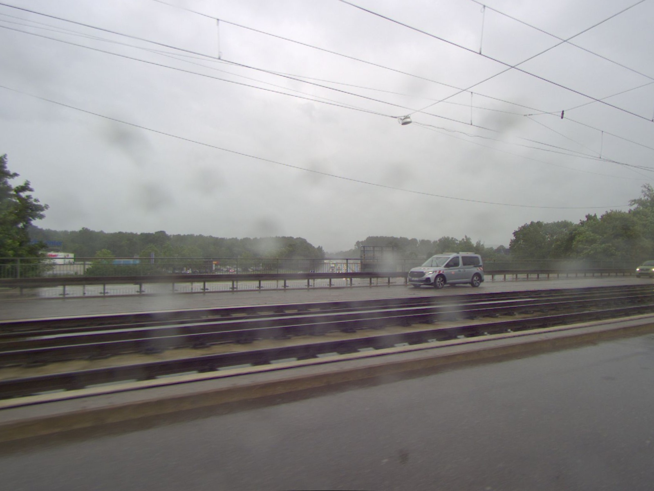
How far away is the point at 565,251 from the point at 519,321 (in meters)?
61.5

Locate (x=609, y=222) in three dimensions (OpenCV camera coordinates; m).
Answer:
(42.34, -3.30, 59.99)

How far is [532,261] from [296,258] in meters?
23.6

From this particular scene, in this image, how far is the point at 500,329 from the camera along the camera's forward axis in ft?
22.6

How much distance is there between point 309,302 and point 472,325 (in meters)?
4.64

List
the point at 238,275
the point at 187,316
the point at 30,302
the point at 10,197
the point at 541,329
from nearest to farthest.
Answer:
the point at 541,329, the point at 187,316, the point at 30,302, the point at 238,275, the point at 10,197

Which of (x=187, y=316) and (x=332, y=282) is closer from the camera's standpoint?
(x=187, y=316)

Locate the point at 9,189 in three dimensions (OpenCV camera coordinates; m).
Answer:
(-16.49, -2.81, 21.05)

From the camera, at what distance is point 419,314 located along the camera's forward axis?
344 inches

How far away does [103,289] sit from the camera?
15.5 m

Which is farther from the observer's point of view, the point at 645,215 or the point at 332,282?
the point at 645,215

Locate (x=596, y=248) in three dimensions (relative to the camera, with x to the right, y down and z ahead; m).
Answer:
(36.29, 0.46, 53.77)

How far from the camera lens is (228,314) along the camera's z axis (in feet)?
27.2

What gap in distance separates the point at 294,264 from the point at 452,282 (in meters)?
9.20

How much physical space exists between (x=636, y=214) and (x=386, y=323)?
70074mm

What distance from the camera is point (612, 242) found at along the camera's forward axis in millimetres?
52571

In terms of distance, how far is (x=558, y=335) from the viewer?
23.1ft

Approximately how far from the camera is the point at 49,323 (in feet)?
25.8

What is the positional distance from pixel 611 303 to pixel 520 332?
24.2 ft

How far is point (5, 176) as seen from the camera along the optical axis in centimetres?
2025

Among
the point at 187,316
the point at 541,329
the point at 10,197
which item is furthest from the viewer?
the point at 10,197

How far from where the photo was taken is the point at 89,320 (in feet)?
26.8

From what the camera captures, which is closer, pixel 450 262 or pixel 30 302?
pixel 30 302
